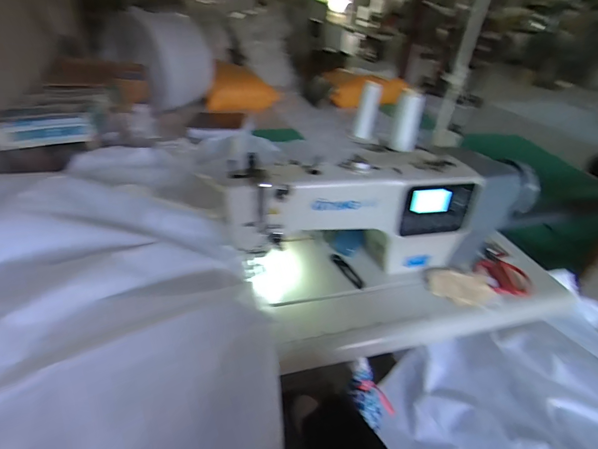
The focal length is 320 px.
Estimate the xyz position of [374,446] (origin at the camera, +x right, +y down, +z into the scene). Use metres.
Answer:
(0.143, 0.422, 0.603)

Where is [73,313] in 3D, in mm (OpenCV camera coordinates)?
(-303, 120, 427)

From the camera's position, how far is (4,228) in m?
0.572

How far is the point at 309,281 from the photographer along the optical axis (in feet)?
2.252

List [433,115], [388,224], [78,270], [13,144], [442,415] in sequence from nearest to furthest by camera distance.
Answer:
[78,270], [388,224], [442,415], [433,115], [13,144]

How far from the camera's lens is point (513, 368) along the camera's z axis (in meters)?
0.770

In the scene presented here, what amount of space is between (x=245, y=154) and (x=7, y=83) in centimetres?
161.9

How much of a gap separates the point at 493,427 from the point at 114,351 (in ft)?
2.596

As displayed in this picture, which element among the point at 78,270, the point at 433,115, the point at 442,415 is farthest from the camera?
the point at 433,115

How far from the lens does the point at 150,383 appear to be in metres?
0.421

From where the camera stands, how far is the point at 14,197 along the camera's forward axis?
24.09 inches

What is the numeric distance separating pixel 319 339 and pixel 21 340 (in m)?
0.418

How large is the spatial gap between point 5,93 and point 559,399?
3.084m

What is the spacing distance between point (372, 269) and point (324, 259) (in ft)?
0.354

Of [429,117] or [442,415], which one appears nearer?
[442,415]

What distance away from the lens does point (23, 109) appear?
2.156 meters

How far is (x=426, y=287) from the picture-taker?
65.1 centimetres

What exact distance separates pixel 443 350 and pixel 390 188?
54.2cm

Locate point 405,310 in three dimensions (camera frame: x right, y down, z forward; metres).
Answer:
(0.207, 0.168, 0.616)

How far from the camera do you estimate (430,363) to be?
85.8 centimetres

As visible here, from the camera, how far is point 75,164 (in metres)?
1.063

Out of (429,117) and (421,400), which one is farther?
(429,117)

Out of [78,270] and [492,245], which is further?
[492,245]
